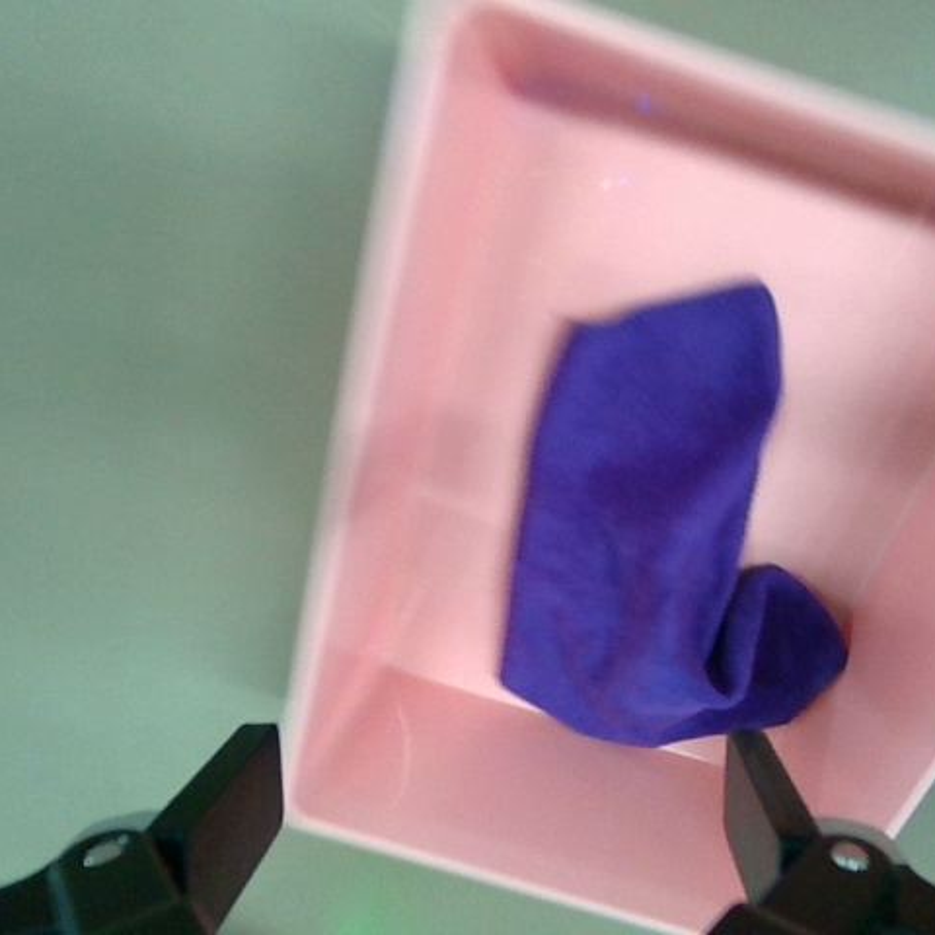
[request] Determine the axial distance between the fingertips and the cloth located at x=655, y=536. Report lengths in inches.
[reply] 6.6in
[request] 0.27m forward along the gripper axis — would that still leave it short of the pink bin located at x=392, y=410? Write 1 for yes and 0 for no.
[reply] 0
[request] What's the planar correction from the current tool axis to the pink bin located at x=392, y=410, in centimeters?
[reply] 5.0cm left; 6.8cm up
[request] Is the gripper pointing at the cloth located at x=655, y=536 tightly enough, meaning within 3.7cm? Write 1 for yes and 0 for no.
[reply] 0
